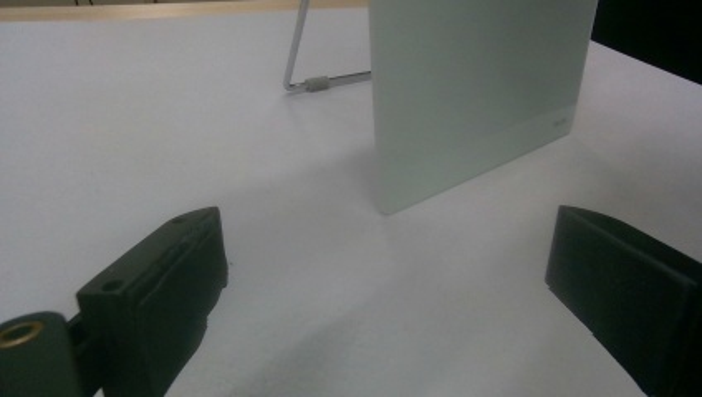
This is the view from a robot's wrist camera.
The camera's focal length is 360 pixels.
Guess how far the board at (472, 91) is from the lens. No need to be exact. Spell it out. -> two hundred fifteen millimetres
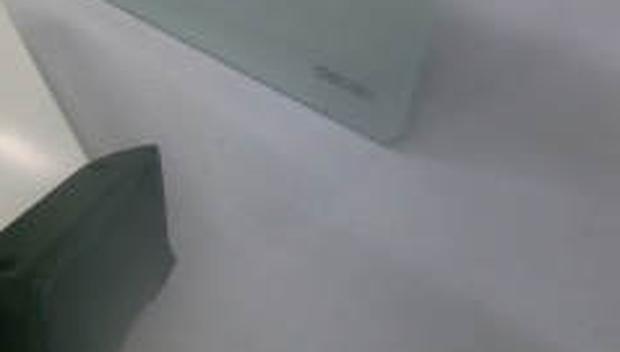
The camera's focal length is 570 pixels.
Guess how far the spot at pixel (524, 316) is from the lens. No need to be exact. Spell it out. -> one hundred thirty-six millimetres
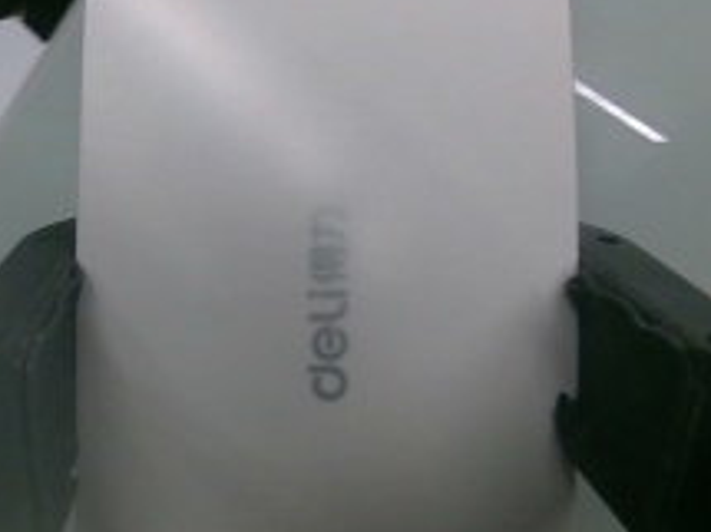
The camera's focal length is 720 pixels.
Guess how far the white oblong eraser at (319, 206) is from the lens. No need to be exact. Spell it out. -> eighty-six millimetres
